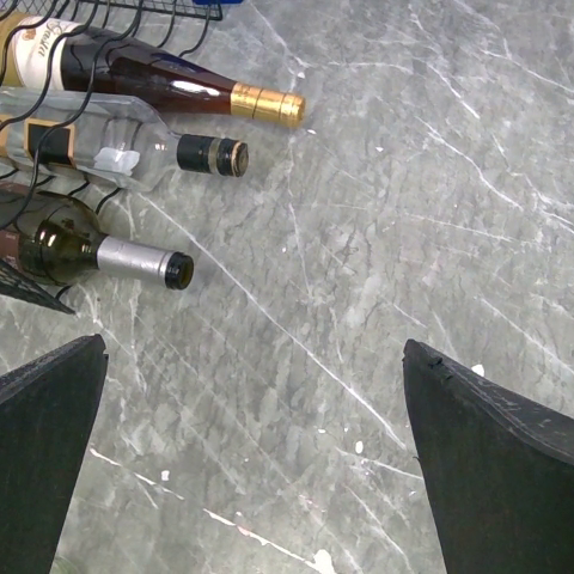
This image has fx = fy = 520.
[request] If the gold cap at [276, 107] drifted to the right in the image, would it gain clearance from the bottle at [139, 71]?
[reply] yes
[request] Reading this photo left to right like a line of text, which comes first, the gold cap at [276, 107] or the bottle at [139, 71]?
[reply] the bottle
